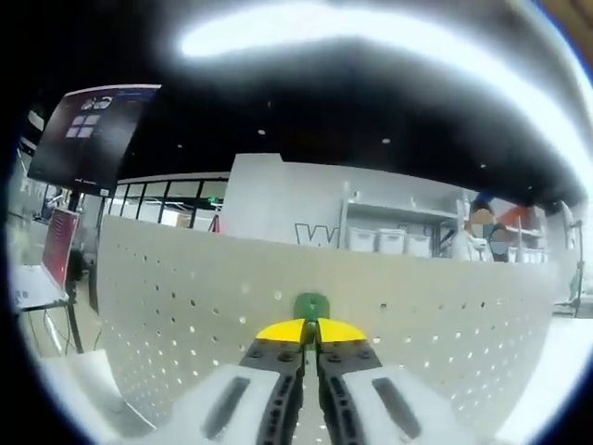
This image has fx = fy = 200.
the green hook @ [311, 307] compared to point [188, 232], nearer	green hook @ [311, 307]
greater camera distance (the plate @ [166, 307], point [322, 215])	point [322, 215]
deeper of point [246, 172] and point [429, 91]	point [246, 172]
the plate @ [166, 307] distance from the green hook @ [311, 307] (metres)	0.14
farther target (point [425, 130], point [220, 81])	point [425, 130]
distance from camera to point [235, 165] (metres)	2.85
